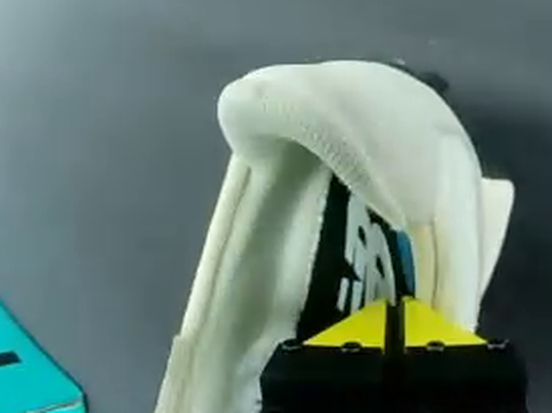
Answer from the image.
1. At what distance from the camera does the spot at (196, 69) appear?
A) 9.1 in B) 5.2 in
A) 9.1 in
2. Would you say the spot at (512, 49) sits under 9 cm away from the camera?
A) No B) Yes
A) No
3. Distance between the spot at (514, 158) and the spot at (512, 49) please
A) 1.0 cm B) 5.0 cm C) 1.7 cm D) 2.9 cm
B) 5.0 cm
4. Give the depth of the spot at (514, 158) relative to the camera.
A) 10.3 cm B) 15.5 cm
B) 15.5 cm
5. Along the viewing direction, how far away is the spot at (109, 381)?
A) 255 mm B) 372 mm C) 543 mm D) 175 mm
A) 255 mm
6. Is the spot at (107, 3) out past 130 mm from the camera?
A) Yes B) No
A) Yes
